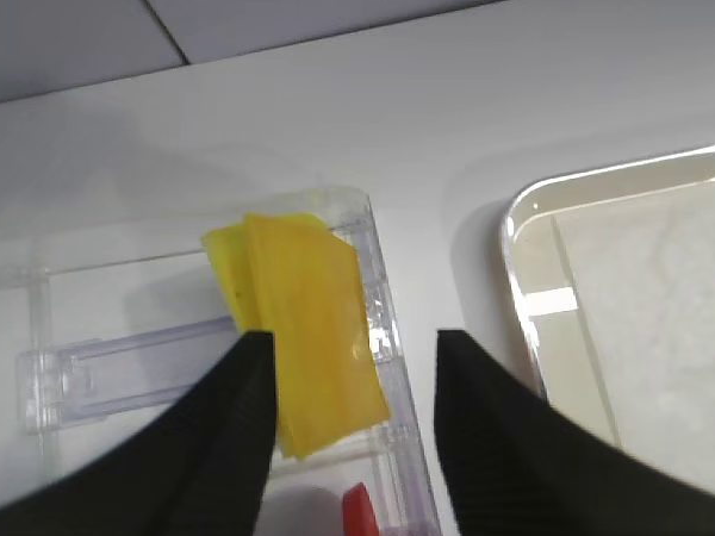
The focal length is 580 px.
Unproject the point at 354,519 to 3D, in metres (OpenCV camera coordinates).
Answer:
(-0.001, 0.087, 0.208)

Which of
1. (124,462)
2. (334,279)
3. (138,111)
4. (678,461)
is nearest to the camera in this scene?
(124,462)

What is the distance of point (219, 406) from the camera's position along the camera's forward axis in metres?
0.087

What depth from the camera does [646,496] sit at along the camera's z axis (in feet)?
0.207

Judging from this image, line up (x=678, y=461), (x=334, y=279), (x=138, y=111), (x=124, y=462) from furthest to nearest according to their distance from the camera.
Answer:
(x=138, y=111) > (x=678, y=461) > (x=334, y=279) > (x=124, y=462)

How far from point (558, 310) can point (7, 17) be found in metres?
0.292

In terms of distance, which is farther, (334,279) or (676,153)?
(676,153)

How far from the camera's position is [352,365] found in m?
0.237

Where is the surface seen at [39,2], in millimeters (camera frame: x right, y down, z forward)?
(-145, -121, 261)

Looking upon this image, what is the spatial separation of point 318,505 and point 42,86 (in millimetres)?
263

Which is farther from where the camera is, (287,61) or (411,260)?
(287,61)

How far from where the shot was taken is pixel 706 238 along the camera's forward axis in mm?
284

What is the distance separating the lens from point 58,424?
0.288 m

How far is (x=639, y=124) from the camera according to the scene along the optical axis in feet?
0.978

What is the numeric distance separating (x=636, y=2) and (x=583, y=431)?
0.307 meters

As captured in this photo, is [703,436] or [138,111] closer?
[703,436]

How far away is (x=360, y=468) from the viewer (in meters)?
0.275

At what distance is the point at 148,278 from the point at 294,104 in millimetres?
120

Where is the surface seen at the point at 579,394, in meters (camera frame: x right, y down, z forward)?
(0.102, 0.058, 0.274)

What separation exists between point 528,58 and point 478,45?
0.090 ft

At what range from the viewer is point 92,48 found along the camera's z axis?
0.295 m

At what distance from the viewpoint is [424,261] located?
0.958 feet
